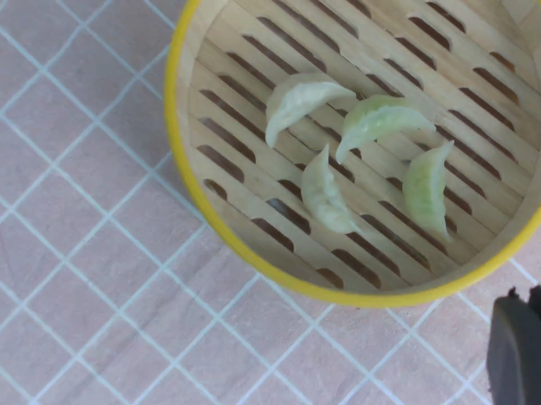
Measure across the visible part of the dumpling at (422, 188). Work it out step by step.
Actual size ≈ 2.3 cm
Edges: (402, 188), (443, 190)
Apparent size = √((443 - 402)² + (190 - 188)²) = 41 px
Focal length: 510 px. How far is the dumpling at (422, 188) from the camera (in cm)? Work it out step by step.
Depth = focal length · actual size / apparent size = 510 · 2.3 / 41 = 28.6 cm
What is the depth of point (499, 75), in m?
0.307
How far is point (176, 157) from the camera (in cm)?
26.9
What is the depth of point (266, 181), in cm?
30.6
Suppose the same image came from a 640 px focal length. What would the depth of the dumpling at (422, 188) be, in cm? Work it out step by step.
Depth = focal length · actual size / apparent size = 640 · 2.3 / 41 = 35.9 cm
